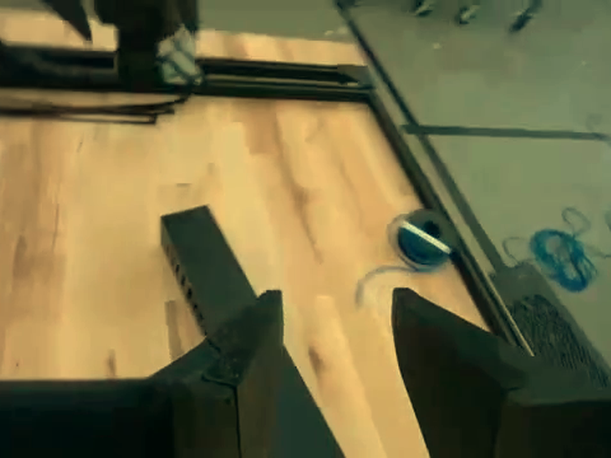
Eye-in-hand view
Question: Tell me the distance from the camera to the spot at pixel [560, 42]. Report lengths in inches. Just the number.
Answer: 130.1

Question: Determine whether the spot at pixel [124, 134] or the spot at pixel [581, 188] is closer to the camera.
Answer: spot at pixel [124, 134]

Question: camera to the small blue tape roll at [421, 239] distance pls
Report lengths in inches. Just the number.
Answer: 20.1

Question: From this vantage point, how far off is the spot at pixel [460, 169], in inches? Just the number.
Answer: 79.6

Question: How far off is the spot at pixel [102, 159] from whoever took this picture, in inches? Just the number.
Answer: 19.2

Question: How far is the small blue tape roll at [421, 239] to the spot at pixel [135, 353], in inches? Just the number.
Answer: 13.5

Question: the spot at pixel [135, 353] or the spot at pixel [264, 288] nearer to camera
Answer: spot at pixel [135, 353]

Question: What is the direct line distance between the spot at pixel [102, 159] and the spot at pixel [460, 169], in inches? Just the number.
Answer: 72.5

